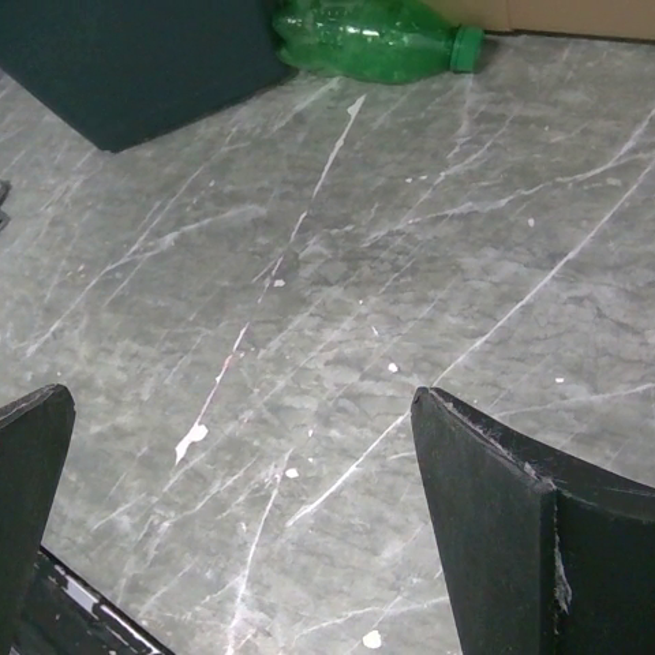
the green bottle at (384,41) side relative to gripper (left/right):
right
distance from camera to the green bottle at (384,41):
45 cm
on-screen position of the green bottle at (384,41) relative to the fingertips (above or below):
above
